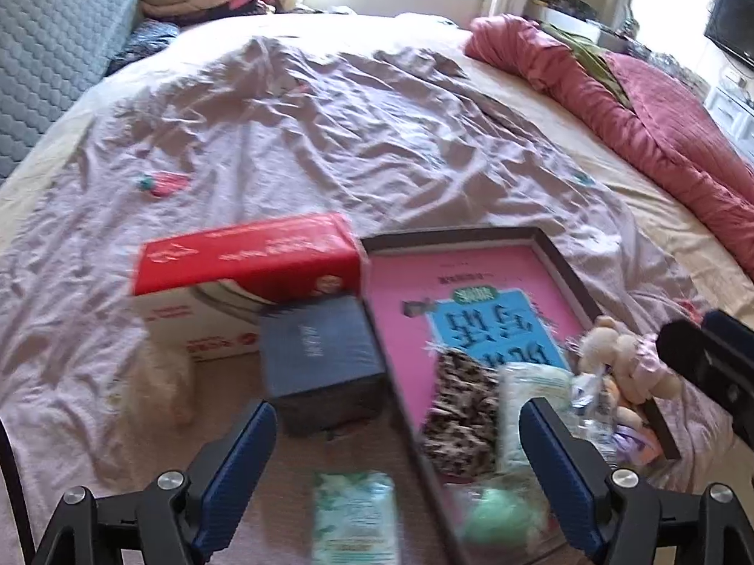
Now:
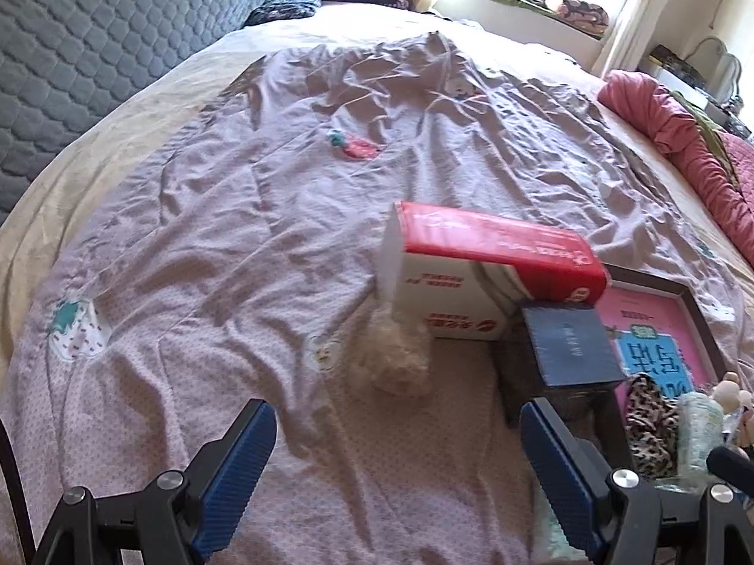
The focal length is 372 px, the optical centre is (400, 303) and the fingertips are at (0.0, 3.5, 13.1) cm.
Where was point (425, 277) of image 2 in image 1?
[157, 313]
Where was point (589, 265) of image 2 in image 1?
[335, 248]
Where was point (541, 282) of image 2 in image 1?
[272, 285]
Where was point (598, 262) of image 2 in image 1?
[359, 239]
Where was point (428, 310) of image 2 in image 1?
[183, 338]
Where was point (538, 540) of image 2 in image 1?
[312, 556]
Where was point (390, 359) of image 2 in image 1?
[145, 396]
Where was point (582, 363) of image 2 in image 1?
[322, 363]
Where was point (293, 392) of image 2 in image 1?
[95, 435]
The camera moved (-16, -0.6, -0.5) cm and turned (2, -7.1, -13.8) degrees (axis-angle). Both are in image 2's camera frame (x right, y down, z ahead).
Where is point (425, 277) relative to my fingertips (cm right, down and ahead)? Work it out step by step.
In image 1: (157, 313)
Lens distortion: too large to triangulate
Depth: about 25.2 cm
Right of the camera = (x - centre x) * depth / focal length = (425 - 400) * 25.2 / 372 = 1.7 cm
Down from the camera = (y - centre y) * depth / focal length = (277 - 303) * 25.2 / 372 = -1.8 cm
From the fingertips = (right, down, depth) - fingertips = (1.7, -1.8, 25.2) - (0.0, 3.5, 13.1) = (1.7, -5.3, 12.1) cm
Is that point where the fingertips would close? no
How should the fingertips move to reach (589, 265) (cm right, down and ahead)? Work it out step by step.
In image 1: (335, 248)
Lens distortion: too large to triangulate
Depth: about 27.8 cm
Right of the camera: about 15.6 cm
Down from the camera: about -3.1 cm
From the fingertips = (right, down, depth) - fingertips = (15.6, -3.1, 27.8) - (0.0, 3.5, 13.1) = (15.6, -6.6, 14.7) cm
Is that point where the fingertips would close? no
